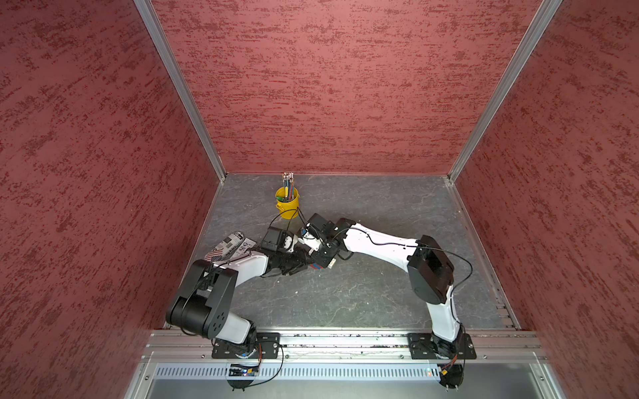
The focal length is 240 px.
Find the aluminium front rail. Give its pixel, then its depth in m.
(299, 347), 0.766 m
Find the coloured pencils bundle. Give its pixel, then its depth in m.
(289, 182), 0.975 m
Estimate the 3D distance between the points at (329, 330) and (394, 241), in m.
0.442
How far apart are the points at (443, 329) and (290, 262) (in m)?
0.477
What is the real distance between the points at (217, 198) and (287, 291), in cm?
62.1
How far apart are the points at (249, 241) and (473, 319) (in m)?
0.861
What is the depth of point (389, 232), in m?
1.035
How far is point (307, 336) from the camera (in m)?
0.786
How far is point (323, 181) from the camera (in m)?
1.215
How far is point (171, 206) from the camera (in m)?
0.867
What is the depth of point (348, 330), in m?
0.808
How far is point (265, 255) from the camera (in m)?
0.662
